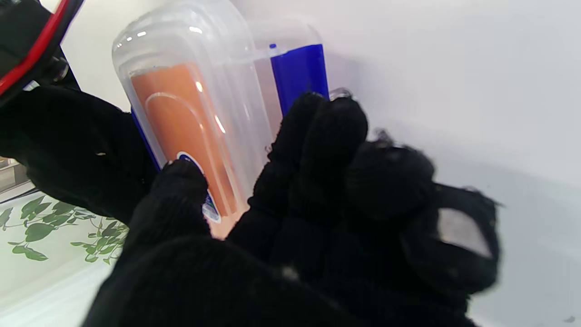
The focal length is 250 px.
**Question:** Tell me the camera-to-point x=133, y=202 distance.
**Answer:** 19.1 cm

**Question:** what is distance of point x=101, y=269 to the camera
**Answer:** 62.5 cm

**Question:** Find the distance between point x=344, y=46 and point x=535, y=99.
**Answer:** 8.7 cm

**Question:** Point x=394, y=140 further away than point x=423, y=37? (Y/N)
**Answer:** Y

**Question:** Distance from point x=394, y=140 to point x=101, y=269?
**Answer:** 78.2 cm

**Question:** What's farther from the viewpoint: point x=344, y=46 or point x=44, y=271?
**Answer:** point x=44, y=271

